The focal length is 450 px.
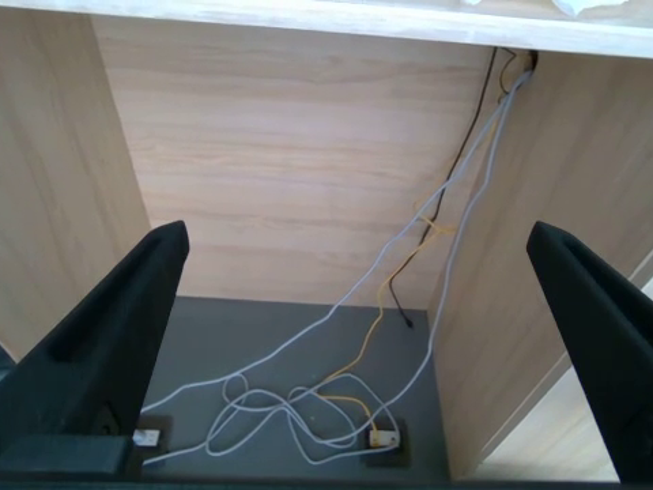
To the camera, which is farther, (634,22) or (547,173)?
(547,173)

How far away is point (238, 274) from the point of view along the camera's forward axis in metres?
1.230

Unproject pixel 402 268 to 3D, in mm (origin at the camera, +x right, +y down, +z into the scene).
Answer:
(191, 65, 1196)

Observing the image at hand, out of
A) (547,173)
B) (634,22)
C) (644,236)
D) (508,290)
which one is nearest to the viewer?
(634,22)

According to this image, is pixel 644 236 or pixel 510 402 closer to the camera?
pixel 644 236

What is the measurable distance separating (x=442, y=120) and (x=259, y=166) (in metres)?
0.383

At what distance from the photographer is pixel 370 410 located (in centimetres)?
111.5

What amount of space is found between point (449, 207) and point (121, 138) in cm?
70.2

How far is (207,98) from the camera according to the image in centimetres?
88.3

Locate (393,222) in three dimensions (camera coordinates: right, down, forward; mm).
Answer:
(154, -48, 1090)

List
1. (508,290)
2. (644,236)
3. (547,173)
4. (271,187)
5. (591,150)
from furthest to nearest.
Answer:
1. (271,187)
2. (508,290)
3. (547,173)
4. (591,150)
5. (644,236)

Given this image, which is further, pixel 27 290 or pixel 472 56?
pixel 472 56

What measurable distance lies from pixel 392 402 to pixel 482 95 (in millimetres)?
720

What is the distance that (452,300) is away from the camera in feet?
3.618

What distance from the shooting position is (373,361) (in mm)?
1197

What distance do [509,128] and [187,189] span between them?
671 mm

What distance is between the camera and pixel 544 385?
2.235 feet

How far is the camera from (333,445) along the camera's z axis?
1.060m

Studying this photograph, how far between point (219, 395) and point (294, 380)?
183 mm

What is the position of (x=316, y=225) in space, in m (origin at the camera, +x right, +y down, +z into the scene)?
(-0.026, -0.042, 1.103)

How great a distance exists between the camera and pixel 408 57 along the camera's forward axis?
2.698ft

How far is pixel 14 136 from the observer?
2.070 feet

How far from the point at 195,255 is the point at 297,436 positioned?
50.8 centimetres
